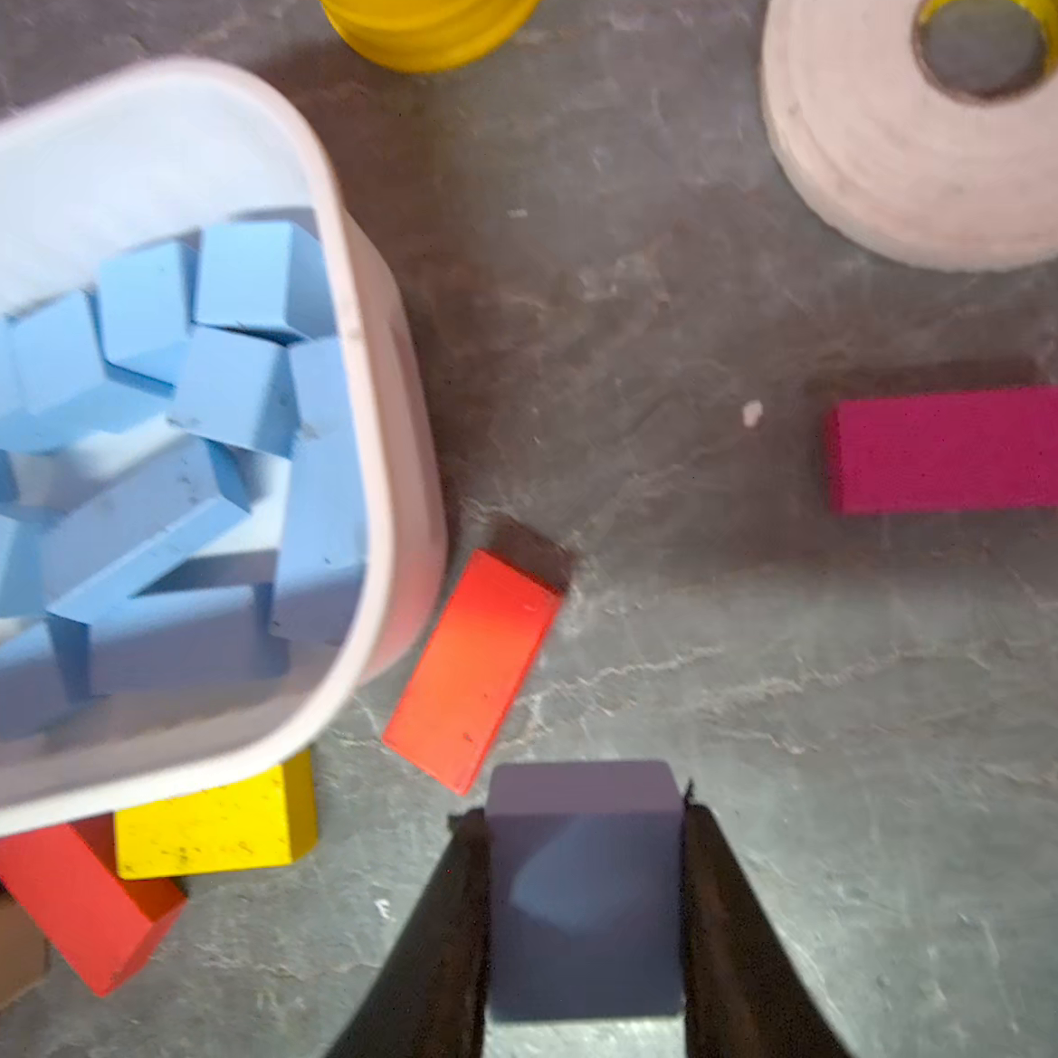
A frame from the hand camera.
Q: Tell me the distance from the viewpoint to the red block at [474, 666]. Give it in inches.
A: It's about 6.9 in away.
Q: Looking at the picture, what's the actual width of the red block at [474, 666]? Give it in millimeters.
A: It measures about 29 mm.
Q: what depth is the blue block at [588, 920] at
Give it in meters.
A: Close to 0.086 m.
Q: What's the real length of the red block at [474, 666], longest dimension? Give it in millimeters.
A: Maybe 60 mm.
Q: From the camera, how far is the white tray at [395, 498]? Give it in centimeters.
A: I'd say 13.3 cm.
